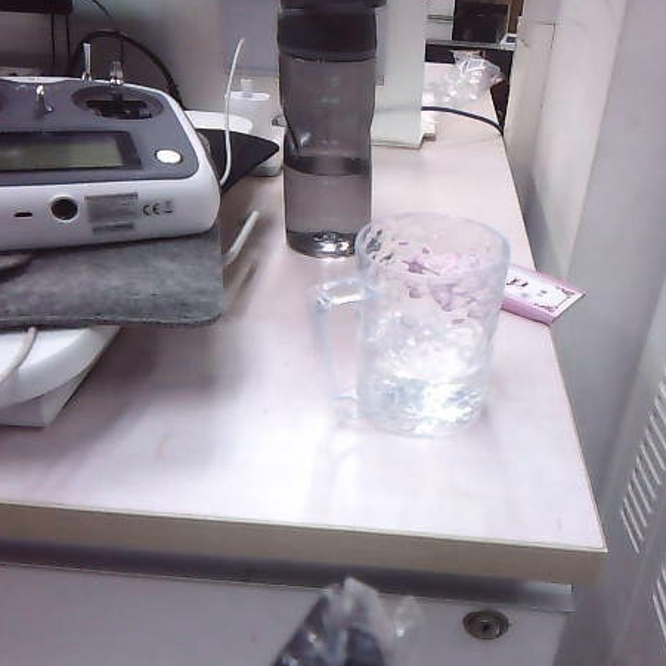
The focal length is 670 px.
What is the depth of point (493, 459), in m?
0.34
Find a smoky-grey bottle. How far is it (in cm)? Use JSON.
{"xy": [327, 124], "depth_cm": 48.7}
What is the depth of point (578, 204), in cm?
54.5
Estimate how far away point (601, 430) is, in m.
0.64
